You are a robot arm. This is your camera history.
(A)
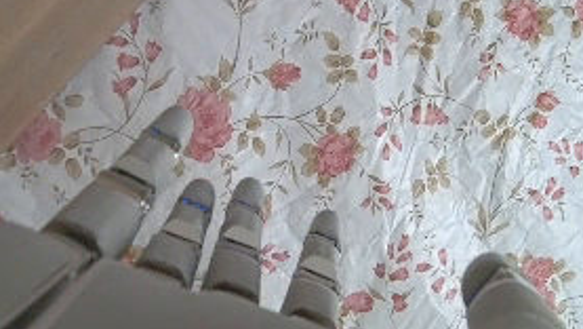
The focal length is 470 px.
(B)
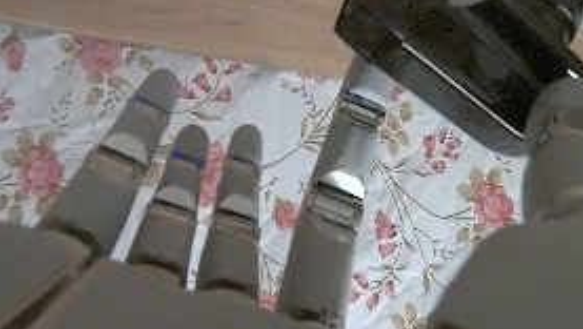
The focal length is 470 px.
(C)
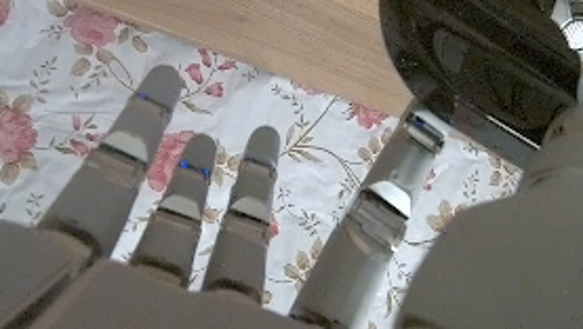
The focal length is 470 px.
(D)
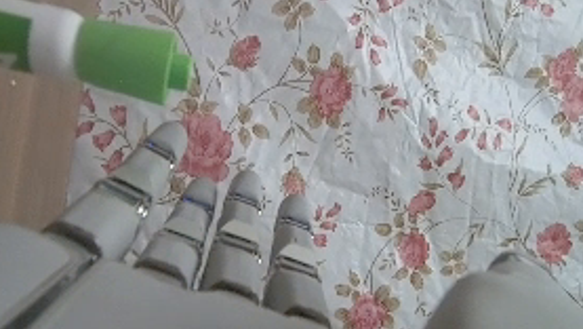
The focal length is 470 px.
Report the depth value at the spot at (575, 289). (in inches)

Around 28.5 inches.

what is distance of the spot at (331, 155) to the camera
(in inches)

Around 24.2 inches.

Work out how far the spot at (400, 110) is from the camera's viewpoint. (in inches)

Around 24.9 inches.

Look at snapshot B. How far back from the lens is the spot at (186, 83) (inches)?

Around 23.8 inches.

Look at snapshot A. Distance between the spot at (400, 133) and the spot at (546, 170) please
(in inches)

Around 9.1 inches.

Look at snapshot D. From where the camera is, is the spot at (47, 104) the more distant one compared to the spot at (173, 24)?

Nope.

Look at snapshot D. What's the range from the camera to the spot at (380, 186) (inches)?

Around 25.0 inches.

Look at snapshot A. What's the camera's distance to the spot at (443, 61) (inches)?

Around 25.8 inches.

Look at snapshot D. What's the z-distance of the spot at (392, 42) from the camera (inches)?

Around 24.6 inches.

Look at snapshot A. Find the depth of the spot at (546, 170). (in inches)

Around 27.4 inches.

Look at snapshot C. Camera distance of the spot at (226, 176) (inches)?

Around 22.9 inches.

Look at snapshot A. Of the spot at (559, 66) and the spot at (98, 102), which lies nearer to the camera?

The spot at (98, 102).

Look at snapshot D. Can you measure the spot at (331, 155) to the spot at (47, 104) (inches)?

Around 13.4 inches.

